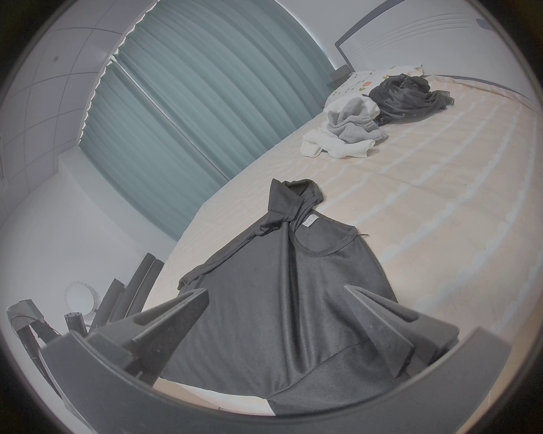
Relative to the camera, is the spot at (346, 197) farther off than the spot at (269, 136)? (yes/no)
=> no
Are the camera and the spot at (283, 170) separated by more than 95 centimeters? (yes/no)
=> no
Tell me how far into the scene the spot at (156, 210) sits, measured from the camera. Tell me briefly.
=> The depth is 197.2 centimeters.
